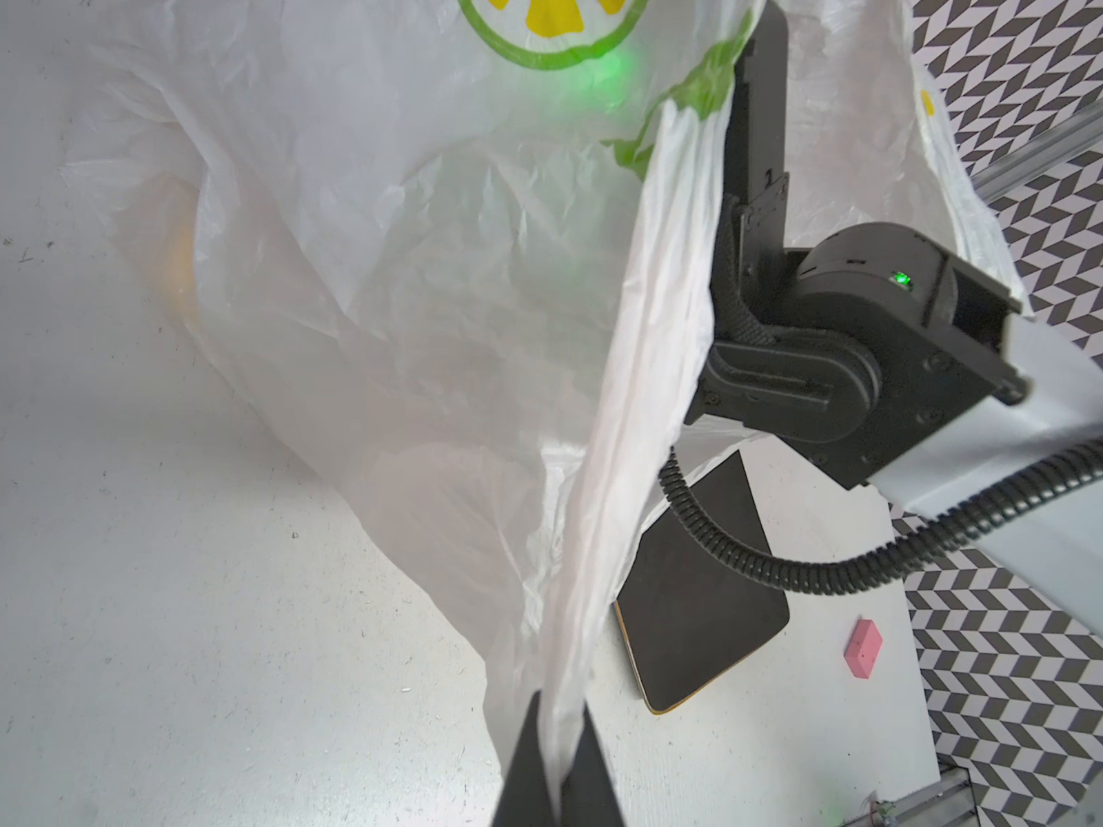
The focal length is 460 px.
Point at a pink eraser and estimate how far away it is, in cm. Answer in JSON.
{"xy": [863, 647], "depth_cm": 54.2}
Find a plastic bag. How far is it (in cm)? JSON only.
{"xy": [362, 176], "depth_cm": 12.1}
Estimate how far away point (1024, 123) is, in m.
0.591
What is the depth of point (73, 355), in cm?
23.8
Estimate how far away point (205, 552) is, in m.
0.248
